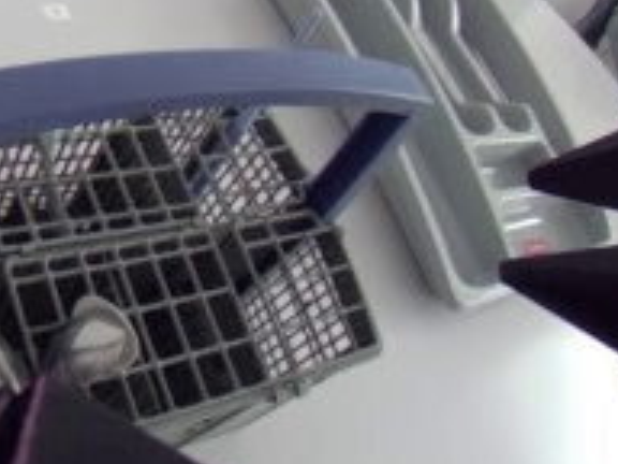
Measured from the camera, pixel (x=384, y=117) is 11 in away.
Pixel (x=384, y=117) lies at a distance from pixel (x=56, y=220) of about 5 in.
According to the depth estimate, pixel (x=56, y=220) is 10 in from the camera.
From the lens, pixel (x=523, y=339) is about 23 in away.
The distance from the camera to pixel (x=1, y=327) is 9 in.
